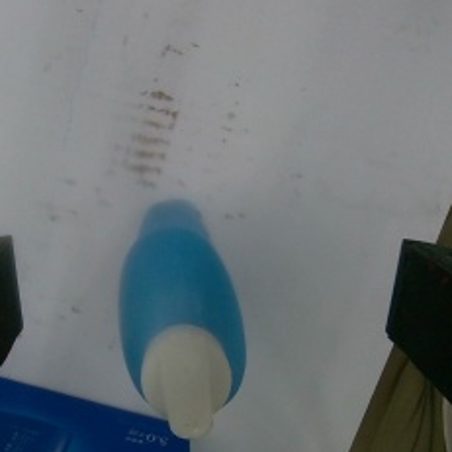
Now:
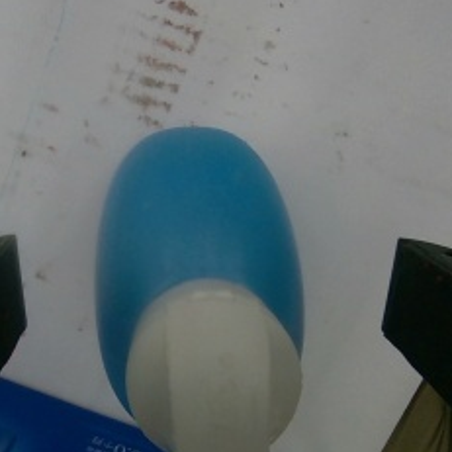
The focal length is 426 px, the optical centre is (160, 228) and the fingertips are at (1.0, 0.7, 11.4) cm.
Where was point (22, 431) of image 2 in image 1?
[75, 430]
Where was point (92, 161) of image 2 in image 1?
[106, 218]
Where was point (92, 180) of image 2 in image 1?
[107, 233]
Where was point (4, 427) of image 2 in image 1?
[62, 428]
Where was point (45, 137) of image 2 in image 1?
[68, 204]
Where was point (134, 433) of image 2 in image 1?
[161, 424]
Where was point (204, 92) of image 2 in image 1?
[185, 157]
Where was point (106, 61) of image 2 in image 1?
[108, 142]
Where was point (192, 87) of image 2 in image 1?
[176, 153]
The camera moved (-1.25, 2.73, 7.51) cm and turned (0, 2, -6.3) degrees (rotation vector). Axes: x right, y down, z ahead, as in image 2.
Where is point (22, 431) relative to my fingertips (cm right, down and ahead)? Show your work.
Same point in image 1: (75, 430)
Lens distortion: small
With the camera's turn undone = (75, 430) rotated by (0, -2, 6.3) degrees = (38, 420)
Disparity in x = 38 − 22 = 16 px
Pixels from centre = 38 − 160 = -122 px
Depth = (focal length × move right − pixels from centre × move ahead) ÷ disparity = (426 × (-1.25) − (-122) × 7.51) ÷ 16 = (-532.5 − (-916.22)) ÷ 16 = 383.72 ÷ 16 = 24.0 cm
Right of the camera = (x − centre x) × depth ÷ focal length = (22 − 160) × 24.0 ÷ 426 = -7.8 cm
Down from the camera = (y − centre y) × depth ÷ focal length = (431 − 228) × 24.0 ÷ 426 = 11.4 cm
Offset = (right, down, depth) − fingertips = (-7.8, 11.4, 24.0) − (1.0, 0.7, 11.4) = (-8.8, 10.7, 12.6) cm
Between the fingers? no
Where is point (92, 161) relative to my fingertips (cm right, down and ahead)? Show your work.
Same point in image 1: (106, 218)
Lens distortion: small
With the camera's turn undone = (106, 218) rotated by (0, -2, 6.3) degrees = (92, 211)
Disparity in y = 211 − 161 = 50 px
Pixels from centre = 211 − 228 = -17 px
Depth = (focal length × move down − pixels from centre × move ahead) ÷ disparity = (426 × 2.73 − (-17) × 7.51) ÷ 50 = (1162.98 − (-127.67)) ÷ 50 = 1290.65 ÷ 50 = 25.8 cm
Right of the camera = (x − centre x) × depth ÷ focal length = (92 − 160) × 25.8 ÷ 426 = -4.1 cm
Down from the camera = (y − centre y) × depth ÷ focal length = (161 − 228) × 25.8 ÷ 426 = -4.1 cm
Offset = (right, down, depth) − fingertips = (-4.1, -4.1, 25.8) − (1.0, 0.7, 11.4) = (-5.1, -4.8, 14.4) cm
Between the fingers? no
